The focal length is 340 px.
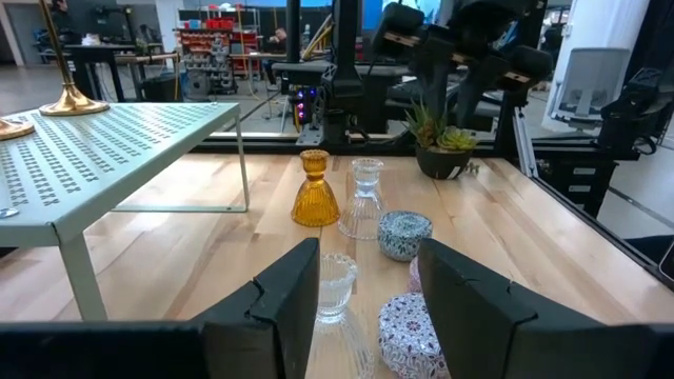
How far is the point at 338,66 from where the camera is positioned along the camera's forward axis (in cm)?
65.1

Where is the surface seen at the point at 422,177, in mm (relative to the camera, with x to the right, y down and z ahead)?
(155, -30, 636)

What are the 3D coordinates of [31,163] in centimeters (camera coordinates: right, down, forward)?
(-21.4, -2.1, 23.4)

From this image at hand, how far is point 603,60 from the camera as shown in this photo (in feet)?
9.597

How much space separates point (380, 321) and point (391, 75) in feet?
2.580

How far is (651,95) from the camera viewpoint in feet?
2.109

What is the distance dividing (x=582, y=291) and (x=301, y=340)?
0.390m

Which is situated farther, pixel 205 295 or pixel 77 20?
pixel 77 20

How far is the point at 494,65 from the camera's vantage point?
0.365 metres

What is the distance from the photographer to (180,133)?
0.941 ft

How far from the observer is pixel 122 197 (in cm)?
20.1

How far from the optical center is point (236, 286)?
33.5 cm

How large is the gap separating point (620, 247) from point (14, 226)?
57.7cm

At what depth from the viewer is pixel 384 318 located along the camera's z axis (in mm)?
265

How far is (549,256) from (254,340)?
0.457m

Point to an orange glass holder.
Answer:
(313, 191)

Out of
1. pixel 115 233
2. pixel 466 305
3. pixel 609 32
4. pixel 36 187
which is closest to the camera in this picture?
pixel 466 305

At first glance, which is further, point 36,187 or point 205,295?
point 205,295
